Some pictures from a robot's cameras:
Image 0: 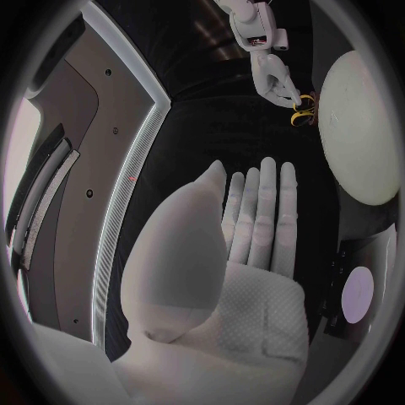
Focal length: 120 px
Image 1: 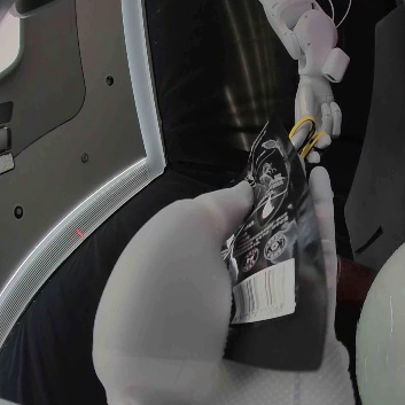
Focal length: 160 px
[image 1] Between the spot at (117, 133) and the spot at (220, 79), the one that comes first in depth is the spot at (220, 79).
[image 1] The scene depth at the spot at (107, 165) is 119.7 cm.
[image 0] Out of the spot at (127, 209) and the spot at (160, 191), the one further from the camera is the spot at (127, 209).
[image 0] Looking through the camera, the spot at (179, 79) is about 106.3 cm away.
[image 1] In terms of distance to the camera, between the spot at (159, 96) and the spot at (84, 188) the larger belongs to the spot at (159, 96).
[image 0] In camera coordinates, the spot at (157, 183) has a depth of 102.6 cm.
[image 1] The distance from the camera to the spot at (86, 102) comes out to 93.4 cm.
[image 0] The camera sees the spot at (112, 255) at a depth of 110.5 cm.
